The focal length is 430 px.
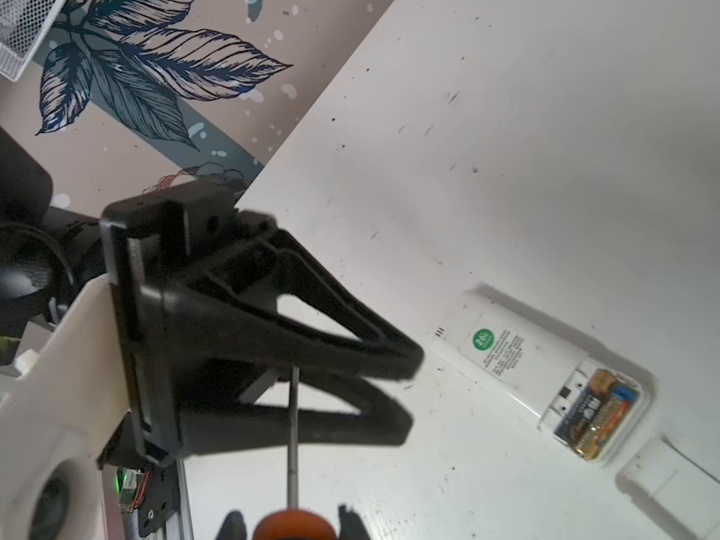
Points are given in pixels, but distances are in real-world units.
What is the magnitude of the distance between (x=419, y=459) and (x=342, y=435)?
21.2 cm

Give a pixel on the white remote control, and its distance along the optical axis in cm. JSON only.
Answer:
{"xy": [519, 366], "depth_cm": 30.0}

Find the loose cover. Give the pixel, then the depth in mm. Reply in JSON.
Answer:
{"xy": [701, 508], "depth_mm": 240}

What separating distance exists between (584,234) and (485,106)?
0.17 m

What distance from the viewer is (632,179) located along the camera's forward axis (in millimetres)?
331

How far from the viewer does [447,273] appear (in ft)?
1.27

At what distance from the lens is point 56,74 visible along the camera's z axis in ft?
1.76

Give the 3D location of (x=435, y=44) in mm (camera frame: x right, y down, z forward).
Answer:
(82, -241, 526)

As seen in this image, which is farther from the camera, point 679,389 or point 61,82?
point 61,82

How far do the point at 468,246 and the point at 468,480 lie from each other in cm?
17.3

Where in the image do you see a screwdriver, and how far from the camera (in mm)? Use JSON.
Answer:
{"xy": [293, 434], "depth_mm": 136}

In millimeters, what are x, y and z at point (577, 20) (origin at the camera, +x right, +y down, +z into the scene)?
(184, -203, 419)

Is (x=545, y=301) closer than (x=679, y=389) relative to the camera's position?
No

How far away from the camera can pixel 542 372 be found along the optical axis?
0.29 m

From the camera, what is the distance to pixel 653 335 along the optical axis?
28.4cm

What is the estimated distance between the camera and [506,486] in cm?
29.2

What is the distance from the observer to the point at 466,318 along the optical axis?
0.34 metres

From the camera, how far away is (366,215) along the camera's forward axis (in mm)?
479

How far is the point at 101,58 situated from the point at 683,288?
2.175 feet

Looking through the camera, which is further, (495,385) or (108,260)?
(495,385)
